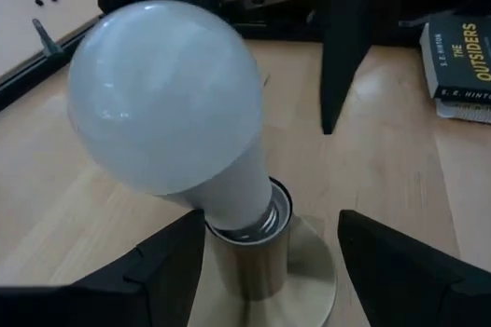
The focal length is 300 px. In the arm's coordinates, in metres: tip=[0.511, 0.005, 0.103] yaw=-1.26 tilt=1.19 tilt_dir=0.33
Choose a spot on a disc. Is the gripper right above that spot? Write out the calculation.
Disc: at (292, 313)
Where the gripper would land: (269, 325)
Gap right in the image ≈ 0.014 m
Gap up in the image ≈ 0.006 m
Image right, in the arm's axes = (cos(yaw), sin(yaw)) = (cos(-1.26), sin(-1.26)) = (0.306, -0.952)
Image up, in the arm's axes = (-sin(yaw), cos(yaw)) = (0.952, 0.306)
Move = gap right * image right + gap up * image up = 0.014 * (0.306, -0.952) + 0.006 * (0.952, 0.306) = (0.010, -0.011) m
New position = tip + move = (0.511, 0.005) + (0.010, -0.011) = (0.521, -0.006) m
Length of the move = sqrt(0.010^2 + (-0.011)^2) = 0.015 m
Lined up (within 0.02 m)? 0.015 < 0.02, so yes
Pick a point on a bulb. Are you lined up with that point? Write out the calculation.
Bulb: at (165, 85)
Where the gripper would land: (269, 325)
Gap right in the image ≈ -0.027 m
Gap up in the image ≈ -0.001 m
Image right, in the arm's axes = (cos(yaw), sin(yaw)) = (cos(-1.26), sin(-1.26)) = (0.306, -0.952)
Image up, in the arm's axes = (-sin(yaw), cos(yaw)) = (0.952, 0.306)
Move = gap right * image right + gap up * image up = -0.027 * (0.306, -0.952) + (-0.001) * (0.952, 0.306) = (-0.009, 0.025) m
New position = tip + move = (0.511, 0.005) + (-0.009, 0.025) = (0.502, 0.030) m
Length of the move = sqrt((-0.009)^2 + 0.025^2) = 0.027 m
Lined up (within 0.02 m)? 0.027 >= 0.02, so no
